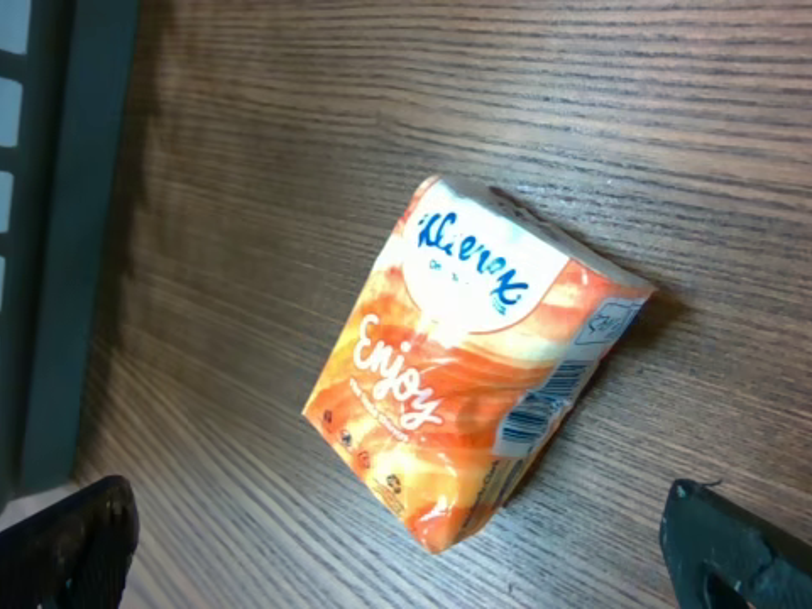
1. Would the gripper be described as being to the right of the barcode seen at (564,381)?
no
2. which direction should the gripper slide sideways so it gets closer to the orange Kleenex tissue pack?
right
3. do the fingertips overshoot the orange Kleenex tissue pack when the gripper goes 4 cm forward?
yes
